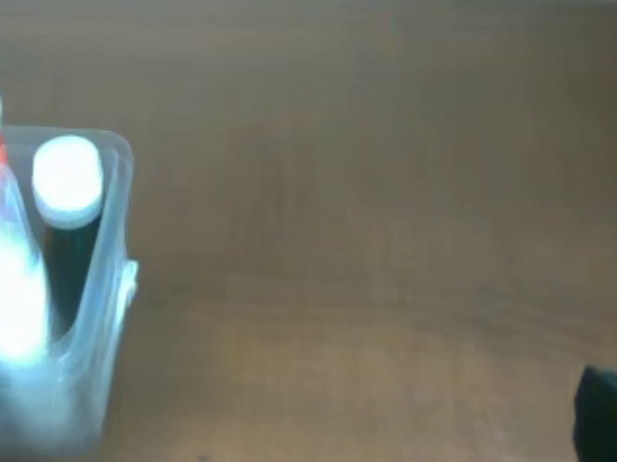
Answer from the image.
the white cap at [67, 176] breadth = 3.0 cm
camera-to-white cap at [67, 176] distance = 27.8 cm
